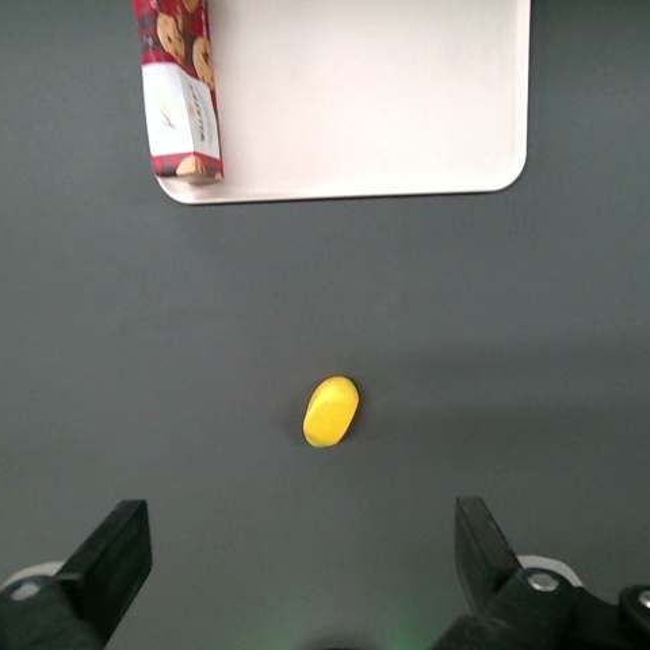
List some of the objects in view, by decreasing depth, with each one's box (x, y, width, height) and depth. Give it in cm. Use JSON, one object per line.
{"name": "white tray", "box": [160, 0, 369, 203], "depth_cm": 52.2}
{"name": "red cookie box", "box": [134, 0, 89, 183], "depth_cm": 46.1}

